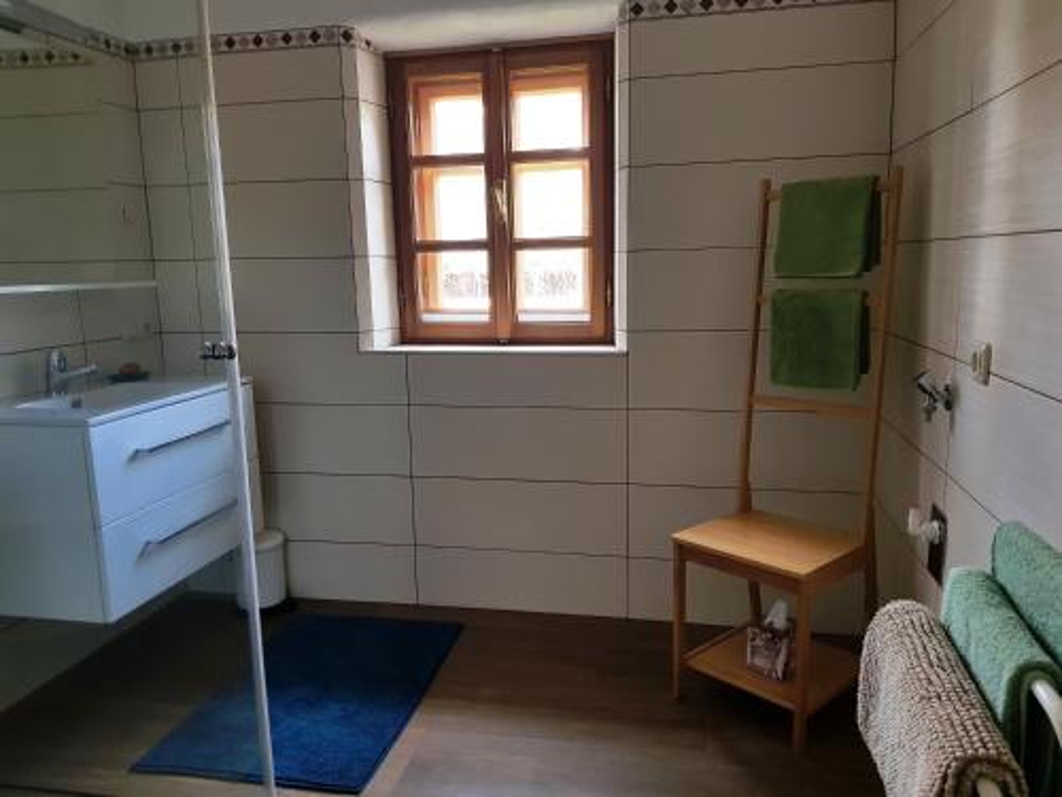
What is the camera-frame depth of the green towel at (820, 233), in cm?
210.0
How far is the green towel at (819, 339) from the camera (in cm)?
216.6
